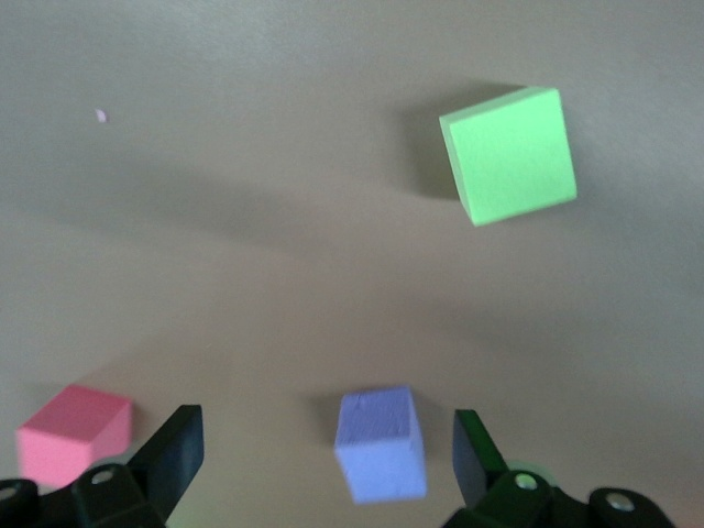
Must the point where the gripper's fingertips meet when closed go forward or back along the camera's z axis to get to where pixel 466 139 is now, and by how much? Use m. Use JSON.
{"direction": "forward", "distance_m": 0.065}

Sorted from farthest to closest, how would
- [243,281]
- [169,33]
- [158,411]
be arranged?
[158,411] > [243,281] > [169,33]

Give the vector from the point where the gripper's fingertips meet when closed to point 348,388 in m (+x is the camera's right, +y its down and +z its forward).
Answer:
(0.004, 0.042, 0.206)

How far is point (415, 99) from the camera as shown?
0.28 m

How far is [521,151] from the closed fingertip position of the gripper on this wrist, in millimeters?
173

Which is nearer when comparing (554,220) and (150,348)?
(554,220)

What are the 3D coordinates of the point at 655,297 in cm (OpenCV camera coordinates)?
(22.7, 2.2, 32.0)

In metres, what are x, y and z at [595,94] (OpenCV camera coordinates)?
(0.154, -0.112, 0.272)

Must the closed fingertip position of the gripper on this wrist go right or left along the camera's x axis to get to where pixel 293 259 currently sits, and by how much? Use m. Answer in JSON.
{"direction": "left", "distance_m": 0.038}

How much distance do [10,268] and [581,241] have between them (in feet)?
1.49

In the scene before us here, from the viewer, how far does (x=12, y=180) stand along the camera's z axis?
1.056ft

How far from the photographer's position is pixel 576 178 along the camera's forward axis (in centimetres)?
29.2

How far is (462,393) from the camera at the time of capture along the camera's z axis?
0.36 m

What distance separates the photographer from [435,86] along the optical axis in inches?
10.89

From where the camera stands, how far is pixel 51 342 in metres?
0.38

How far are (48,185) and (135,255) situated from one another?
81 millimetres

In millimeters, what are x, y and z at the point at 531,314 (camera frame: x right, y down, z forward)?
(138, 35, 332)

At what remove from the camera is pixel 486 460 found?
0.12m

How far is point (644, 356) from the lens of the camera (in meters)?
0.34

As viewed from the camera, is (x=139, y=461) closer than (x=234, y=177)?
Yes

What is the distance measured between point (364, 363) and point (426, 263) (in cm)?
10.3

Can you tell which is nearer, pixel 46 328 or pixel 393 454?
pixel 393 454

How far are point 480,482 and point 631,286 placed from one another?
0.883 feet

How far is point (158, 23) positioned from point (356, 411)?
314 millimetres

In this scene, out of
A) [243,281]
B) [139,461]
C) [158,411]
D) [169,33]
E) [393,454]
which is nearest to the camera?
[139,461]

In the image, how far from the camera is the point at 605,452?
0.38 m

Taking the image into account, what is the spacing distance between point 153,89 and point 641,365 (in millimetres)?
425
